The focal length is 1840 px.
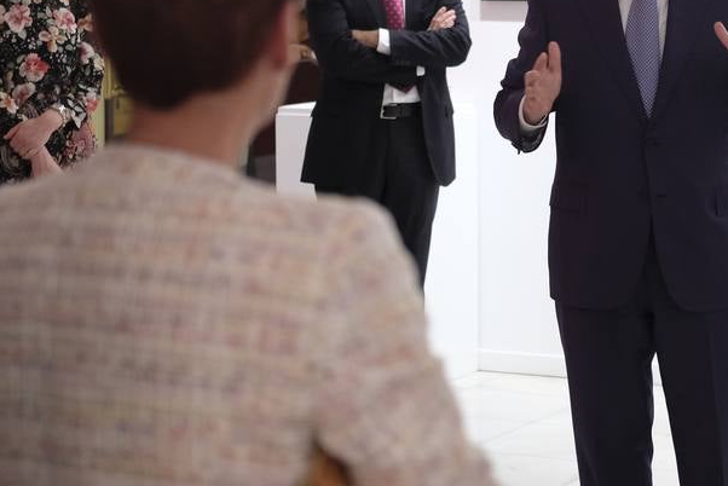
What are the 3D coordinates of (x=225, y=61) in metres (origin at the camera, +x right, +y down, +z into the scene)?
(-0.14, -0.18, 1.88)

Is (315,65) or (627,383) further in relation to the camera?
(315,65)

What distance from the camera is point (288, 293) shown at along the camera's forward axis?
1.78 meters

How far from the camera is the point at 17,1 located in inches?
279

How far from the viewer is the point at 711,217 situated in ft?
15.4

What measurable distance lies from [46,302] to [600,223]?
3022 millimetres

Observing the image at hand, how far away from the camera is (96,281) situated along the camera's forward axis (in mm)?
1875

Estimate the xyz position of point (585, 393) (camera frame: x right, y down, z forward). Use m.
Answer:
(0.59, 0.40, 4.86)

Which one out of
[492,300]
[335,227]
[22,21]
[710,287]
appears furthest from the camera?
[492,300]

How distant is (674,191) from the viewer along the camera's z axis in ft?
15.5

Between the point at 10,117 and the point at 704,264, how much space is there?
10.5 ft

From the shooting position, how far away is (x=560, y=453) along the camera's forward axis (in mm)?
7389

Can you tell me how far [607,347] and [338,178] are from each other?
2929 mm

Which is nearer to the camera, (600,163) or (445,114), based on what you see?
(600,163)

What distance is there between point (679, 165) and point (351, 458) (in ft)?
10.1

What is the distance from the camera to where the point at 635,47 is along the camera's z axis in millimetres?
4837

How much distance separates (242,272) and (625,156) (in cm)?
310

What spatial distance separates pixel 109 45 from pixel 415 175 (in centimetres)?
574

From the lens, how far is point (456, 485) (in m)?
1.82

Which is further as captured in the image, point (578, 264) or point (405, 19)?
point (405, 19)

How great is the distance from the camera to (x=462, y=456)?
184cm

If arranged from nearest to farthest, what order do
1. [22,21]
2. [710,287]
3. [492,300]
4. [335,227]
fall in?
[335,227] < [710,287] < [22,21] < [492,300]

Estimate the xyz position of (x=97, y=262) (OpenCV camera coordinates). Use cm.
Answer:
(-27, 2, 188)
